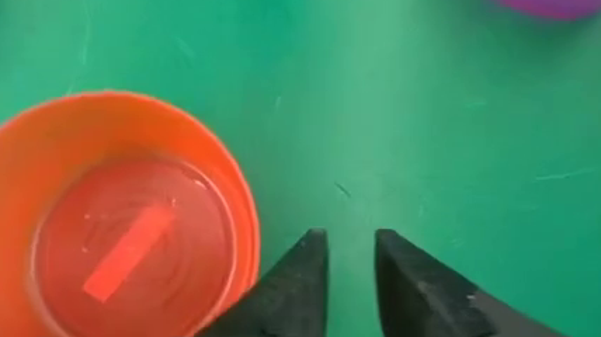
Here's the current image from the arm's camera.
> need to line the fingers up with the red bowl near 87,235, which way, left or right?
Left.
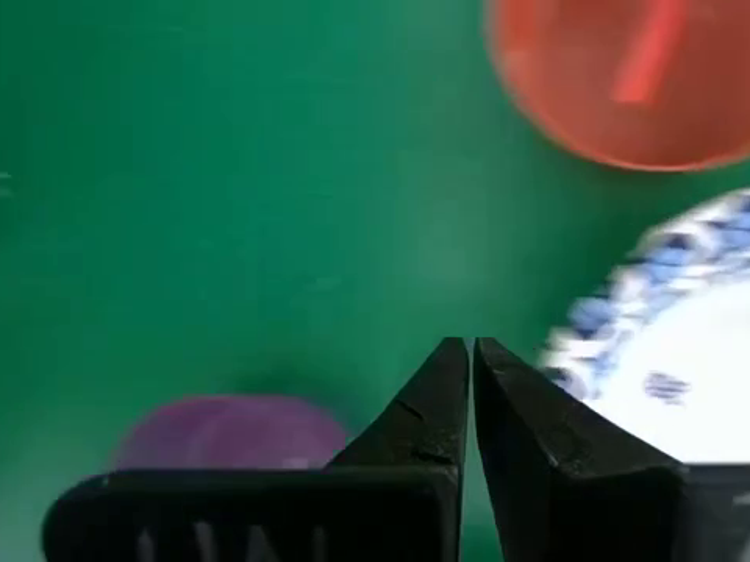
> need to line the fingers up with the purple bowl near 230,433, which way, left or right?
Left.
